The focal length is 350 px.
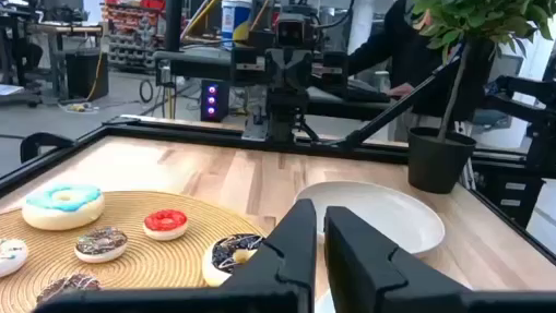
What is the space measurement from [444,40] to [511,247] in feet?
1.206

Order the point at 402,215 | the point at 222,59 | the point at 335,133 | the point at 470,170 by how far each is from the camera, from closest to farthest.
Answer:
the point at 402,215 < the point at 470,170 < the point at 335,133 < the point at 222,59

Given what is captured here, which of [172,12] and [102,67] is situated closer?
[172,12]

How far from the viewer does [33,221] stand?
42.4cm

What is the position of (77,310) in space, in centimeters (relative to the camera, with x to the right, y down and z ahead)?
(-2.0, 1.5, 3.6)

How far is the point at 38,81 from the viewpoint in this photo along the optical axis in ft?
14.402

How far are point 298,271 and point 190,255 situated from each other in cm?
37.9

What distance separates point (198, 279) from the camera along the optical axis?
374 mm

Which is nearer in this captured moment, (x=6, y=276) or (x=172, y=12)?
(x=6, y=276)

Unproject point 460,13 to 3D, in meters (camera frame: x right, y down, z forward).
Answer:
(0.303, -0.238, 0.571)

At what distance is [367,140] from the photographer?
932mm

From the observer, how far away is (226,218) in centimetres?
50.5

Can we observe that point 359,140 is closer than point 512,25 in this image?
No

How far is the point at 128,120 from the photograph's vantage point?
3.132 feet

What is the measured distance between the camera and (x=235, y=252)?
0.357 metres

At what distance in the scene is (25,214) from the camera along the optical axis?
42.7 cm

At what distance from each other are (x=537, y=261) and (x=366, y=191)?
0.262 m

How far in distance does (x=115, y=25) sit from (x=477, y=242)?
16.352 feet

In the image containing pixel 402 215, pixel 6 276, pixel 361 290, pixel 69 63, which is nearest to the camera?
pixel 361 290

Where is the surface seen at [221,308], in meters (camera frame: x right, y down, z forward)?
(-0.006, 0.015, 0.035)

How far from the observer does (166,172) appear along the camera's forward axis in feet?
2.232

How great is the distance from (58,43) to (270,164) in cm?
433.8

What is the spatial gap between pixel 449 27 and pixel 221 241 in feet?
1.762
